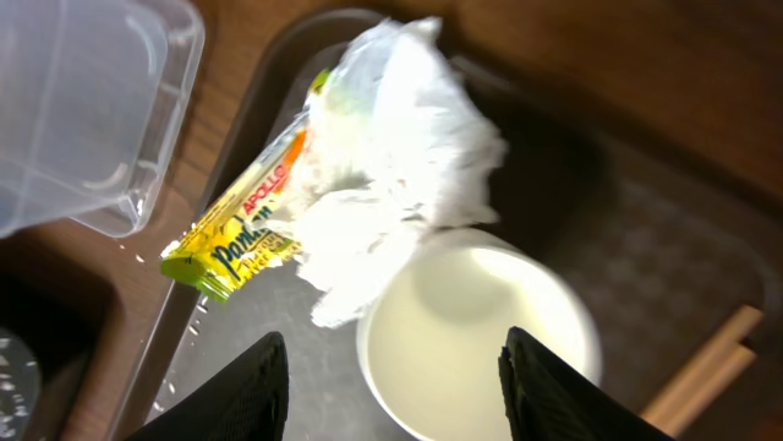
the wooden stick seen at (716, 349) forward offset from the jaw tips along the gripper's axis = 8.8 cm
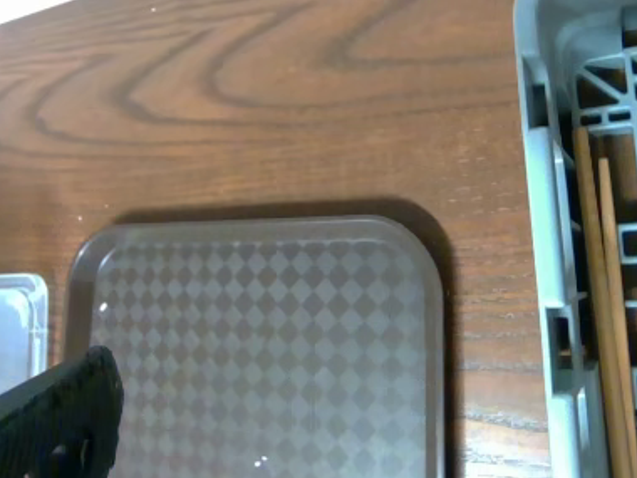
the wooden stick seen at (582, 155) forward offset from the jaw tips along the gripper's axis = 18.4 cm
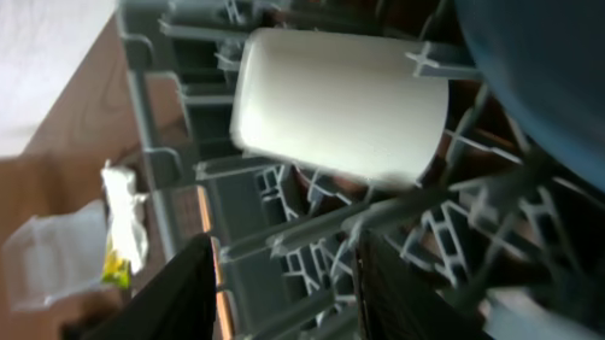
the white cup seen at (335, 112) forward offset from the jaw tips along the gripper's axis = 7.7 cm
